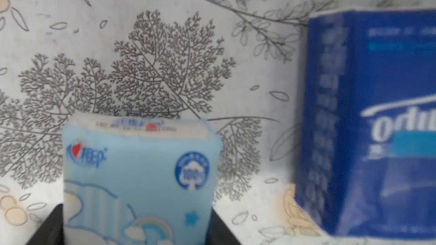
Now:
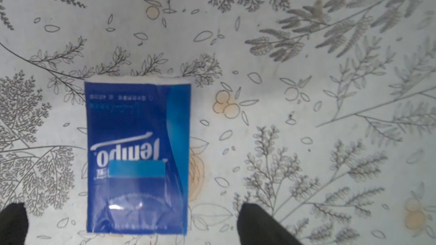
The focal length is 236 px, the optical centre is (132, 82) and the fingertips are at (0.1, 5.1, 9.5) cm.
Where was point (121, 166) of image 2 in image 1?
[414, 140]
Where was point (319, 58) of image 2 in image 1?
out of view
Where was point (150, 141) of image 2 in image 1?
out of view
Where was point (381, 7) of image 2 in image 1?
out of view
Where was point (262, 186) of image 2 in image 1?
out of view
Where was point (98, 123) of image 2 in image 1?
[380, 74]
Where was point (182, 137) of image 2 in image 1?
out of view
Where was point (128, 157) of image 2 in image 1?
[428, 126]
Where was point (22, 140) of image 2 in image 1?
[192, 110]
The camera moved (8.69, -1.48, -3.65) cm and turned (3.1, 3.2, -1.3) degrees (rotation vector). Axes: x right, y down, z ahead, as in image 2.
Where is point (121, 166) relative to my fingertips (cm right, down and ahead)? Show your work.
Same point in image 1: (414, 140)
Lens distortion: small
With the camera's turn undone = (414, 140) rotated by (-3.1, -3.2, 1.3) degrees = (386, 156)
Shift in x = 386 − 121 = 265 px
Pixels from centre = 386 − 132 = 254 px
Depth = (focal length × move right − pixels from centre × move ahead) ÷ shift = (236 × 8.69 − 254 × (-3.65)) ÷ 265 = (2050.84 − (-927.1)) ÷ 265 = 2977.94 ÷ 265 = 11.2 cm
Right of the camera ≈ -0.5 cm
Down from the camera ≈ 3.7 cm
Offset = (right, down, depth) − fingertips = (-0.5, 3.7, 11.2) − (0.1, 5.1, 9.5) = (-0.6, -1.4, 1.7) cm
Between the fingers? no
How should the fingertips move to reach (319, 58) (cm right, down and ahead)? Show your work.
Same point in image 1: out of view, so can't triangulate
Estimated depth ≈ 14.0 cm
Right of the camera = (x − centre x) × depth ÷ focal length = (319 − 132) × 14.0 ÷ 236 = 11.1 cm
Down from the camera = (y − centre y) × depth ÷ focal length = (58 − 82) × 14.0 ÷ 236 = -1.4 cm
Offset = (right, down, depth) − fingertips = (11.1, -1.4, 14.0) − (0.1, 5.1, 9.5) = (11.0, -6.5, 4.5) cm
Between the fingers? no
